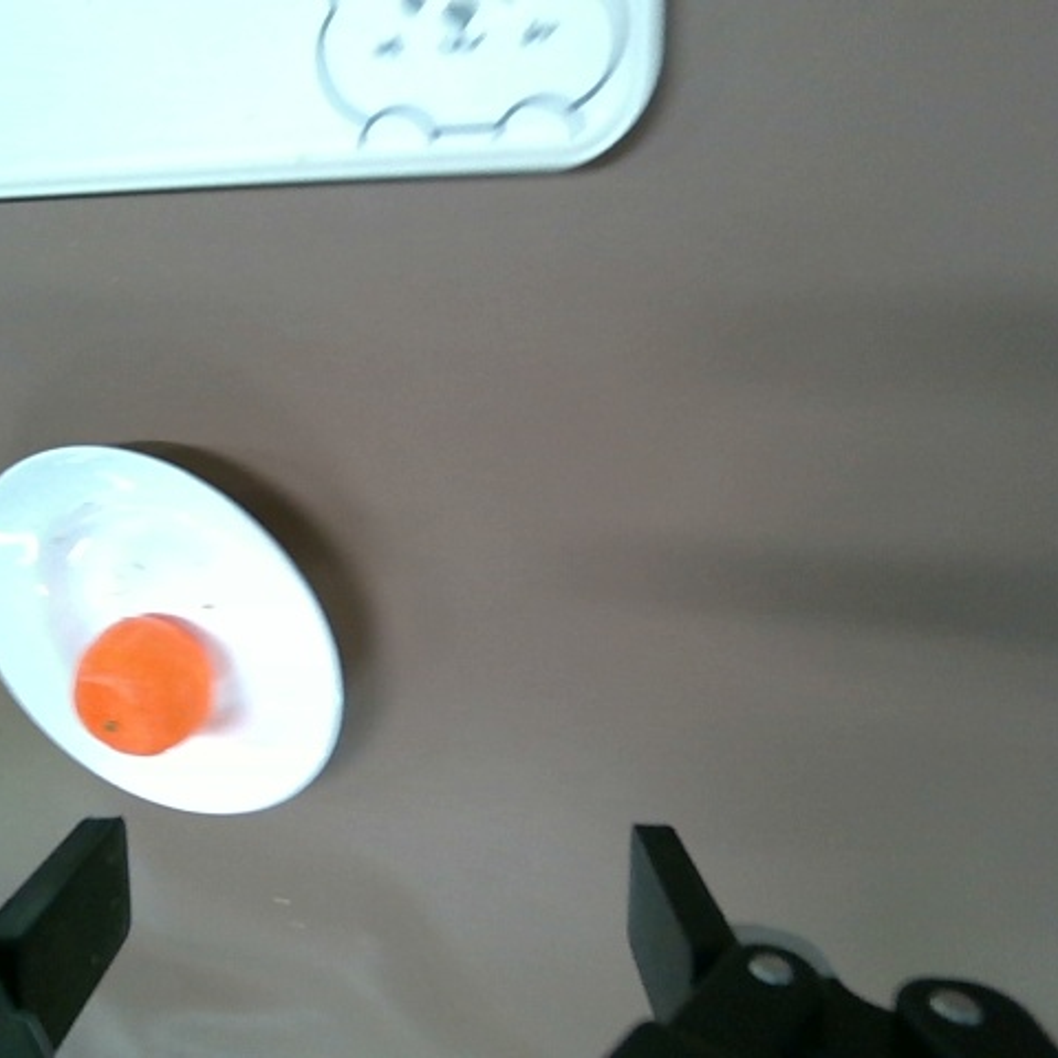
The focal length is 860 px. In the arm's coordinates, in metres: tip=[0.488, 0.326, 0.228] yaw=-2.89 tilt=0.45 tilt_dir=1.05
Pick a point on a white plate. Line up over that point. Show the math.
White plate: at (87, 538)
Spot straight below the gripper: (581, 456)
Offset right in the image ≈ -0.258 m
Offset up in the image ≈ -0.069 m
Image right, in the arm's axes = (cos(yaw), sin(yaw)) = (cos(-2.89), sin(-2.89)) = (-0.969, -0.249)
Image up, in the arm's axes = (-sin(yaw), cos(yaw)) = (0.249, -0.969)
Move = offset right · image right + offset up · image up = -0.258 · (-0.969, -0.249) + (-0.069) · (0.249, -0.969) = (0.233, 0.131) m
Goal = tip + move = (0.488, 0.326) + (0.233, 0.131) = (0.721, 0.457) m
Distance to move = √(0.233² + 0.131²) = 0.267 m
Lined up to begin with (within 0.02 m)? 0.267 ≥ 0.02, so no
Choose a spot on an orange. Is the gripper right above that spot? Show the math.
Orange: at (144, 677)
Spot straight below the gripper: (581, 456)
Offset right in the image ≈ -0.207 m
Offset up in the image ≈ -0.124 m
Image right, in the arm's axes = (cos(yaw), sin(yaw)) = (cos(-2.89), sin(-2.89)) = (-0.969, -0.249)
Image up, in the arm's axes = (-sin(yaw), cos(yaw)) = (0.249, -0.969)
Move = offset right · image right + offset up · image up = -0.207 · (-0.969, -0.249) + (-0.124) · (0.249, -0.969) = (0.170, 0.172) m
Goal = tip + move = (0.488, 0.326) + (0.170, 0.172) = (0.658, 0.498) m
Distance to move = √(0.170² + 0.172²) = 0.242 m
Lined up (within 0.02 m)? 0.242 ≥ 0.02, so no
